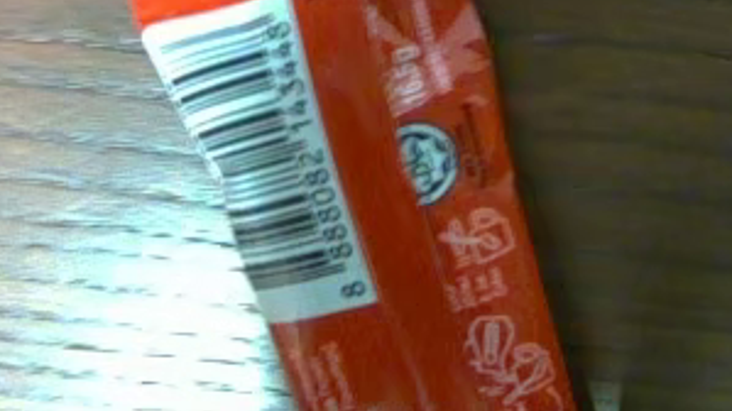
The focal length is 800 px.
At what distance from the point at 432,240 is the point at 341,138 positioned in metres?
0.014

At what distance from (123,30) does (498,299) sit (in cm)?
5.0

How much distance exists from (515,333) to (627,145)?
0.079 feet

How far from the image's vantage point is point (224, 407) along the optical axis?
0.099 metres

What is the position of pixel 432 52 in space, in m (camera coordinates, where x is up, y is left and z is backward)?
(0.016, -0.007, -0.081)

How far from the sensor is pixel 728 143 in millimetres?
83

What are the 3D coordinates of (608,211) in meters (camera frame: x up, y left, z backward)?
(-0.001, -0.027, -0.087)

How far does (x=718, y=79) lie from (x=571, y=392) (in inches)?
1.49

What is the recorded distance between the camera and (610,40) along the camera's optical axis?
8.2 cm

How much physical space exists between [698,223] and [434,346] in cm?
3.3

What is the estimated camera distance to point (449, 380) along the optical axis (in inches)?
3.42

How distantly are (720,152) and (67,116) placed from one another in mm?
72

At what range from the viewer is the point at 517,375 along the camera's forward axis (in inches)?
3.40

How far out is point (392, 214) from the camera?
0.084 metres

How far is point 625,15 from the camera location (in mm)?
81

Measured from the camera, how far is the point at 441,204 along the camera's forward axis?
8.4cm

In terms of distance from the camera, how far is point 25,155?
0.094 meters

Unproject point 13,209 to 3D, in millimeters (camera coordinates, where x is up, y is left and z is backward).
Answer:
(0, 40, -95)
